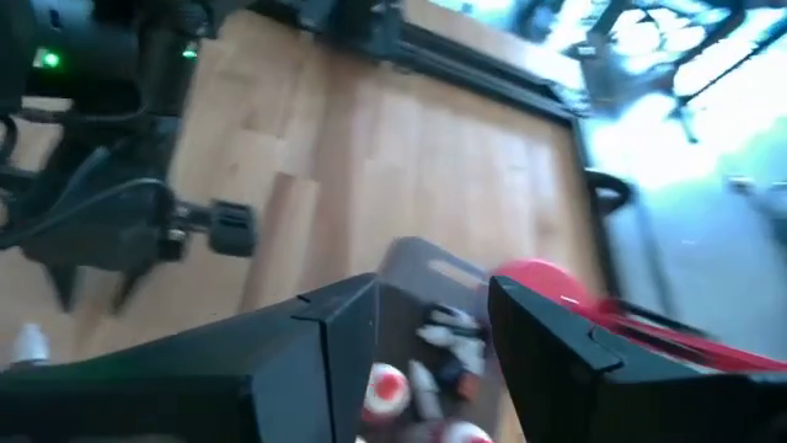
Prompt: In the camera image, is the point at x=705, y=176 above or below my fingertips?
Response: above

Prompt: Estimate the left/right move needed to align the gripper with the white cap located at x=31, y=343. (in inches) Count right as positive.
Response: -10.2

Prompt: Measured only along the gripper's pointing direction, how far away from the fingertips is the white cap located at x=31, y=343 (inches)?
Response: 4.9

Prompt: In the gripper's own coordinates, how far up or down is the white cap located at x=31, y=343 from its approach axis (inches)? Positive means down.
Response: 4.5

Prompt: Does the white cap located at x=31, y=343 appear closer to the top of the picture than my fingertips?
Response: no

